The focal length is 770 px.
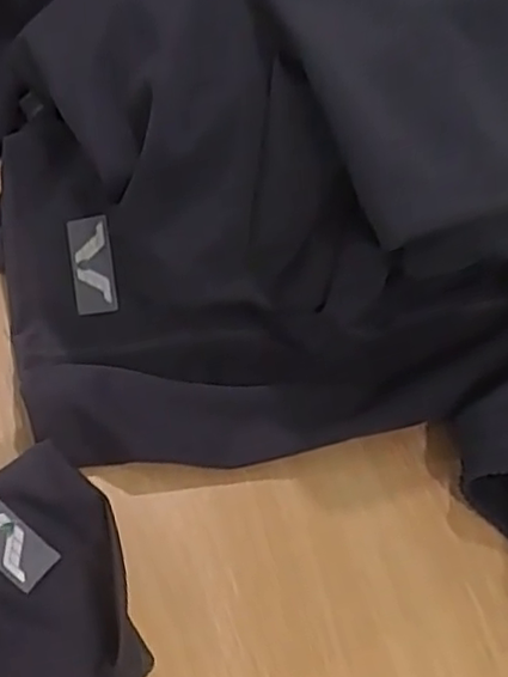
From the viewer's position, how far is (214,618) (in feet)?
1.28

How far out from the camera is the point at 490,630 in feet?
1.37

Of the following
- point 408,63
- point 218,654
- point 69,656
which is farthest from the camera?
point 408,63

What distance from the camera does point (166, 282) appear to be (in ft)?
1.36

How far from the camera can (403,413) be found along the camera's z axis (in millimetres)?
455

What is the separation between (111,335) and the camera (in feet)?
1.50

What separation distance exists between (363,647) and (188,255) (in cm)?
22.7

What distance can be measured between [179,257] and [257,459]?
0.396 ft

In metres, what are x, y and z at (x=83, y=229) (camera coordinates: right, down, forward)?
(-0.105, -0.065, 0.465)

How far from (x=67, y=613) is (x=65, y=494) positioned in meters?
0.06

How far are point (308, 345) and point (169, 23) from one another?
189 mm

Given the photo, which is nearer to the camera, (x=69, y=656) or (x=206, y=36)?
(x=69, y=656)

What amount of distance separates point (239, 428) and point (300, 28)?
0.693 ft

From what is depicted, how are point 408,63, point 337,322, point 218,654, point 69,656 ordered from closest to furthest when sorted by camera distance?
1. point 69,656
2. point 218,654
3. point 408,63
4. point 337,322

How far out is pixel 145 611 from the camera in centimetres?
37.4

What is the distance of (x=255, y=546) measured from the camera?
0.42 meters

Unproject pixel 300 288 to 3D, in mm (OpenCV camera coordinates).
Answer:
(23, -25, 432)

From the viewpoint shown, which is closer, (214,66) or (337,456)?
(214,66)

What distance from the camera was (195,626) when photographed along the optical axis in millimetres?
382

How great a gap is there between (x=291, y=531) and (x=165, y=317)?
145mm

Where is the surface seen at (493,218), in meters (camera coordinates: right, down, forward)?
(0.110, -0.054, 0.393)

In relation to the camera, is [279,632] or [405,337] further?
[405,337]

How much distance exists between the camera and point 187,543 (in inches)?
15.99
